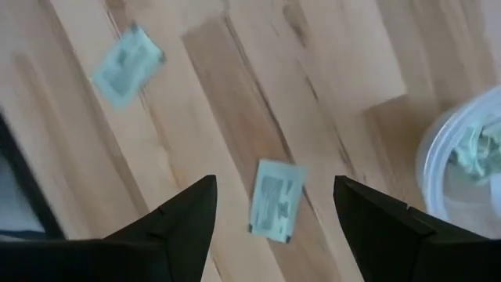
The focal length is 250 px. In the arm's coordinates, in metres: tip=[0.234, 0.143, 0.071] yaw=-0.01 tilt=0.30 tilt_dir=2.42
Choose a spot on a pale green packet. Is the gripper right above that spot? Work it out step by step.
Pale green packet: at (280, 178)
Where the gripper would land: (294, 150)
Error right in the image ≈ -0.010 m
Error up in the image ≈ -0.021 m
Image right, in the arm's axes = (cos(yaw), sin(yaw)) = (cos(-0.01), sin(-0.01)) = (1.000, -0.010)
Image up, in the arm's axes = (-sin(yaw), cos(yaw)) = (0.010, 1.000)
Move = error right × image right + error up × image up = -0.010 × (1.000, -0.010) + (-0.021) × (0.010, 1.000) = (-0.010, -0.021) m
Goal = tip + move = (0.234, 0.143) + (-0.010, -0.021) = (0.224, 0.122) m
Distance to move = √((-0.010)² + (-0.021)²) = 0.023 m
Lined up (within 0.02 m)? 0.023 ≥ 0.02, so no
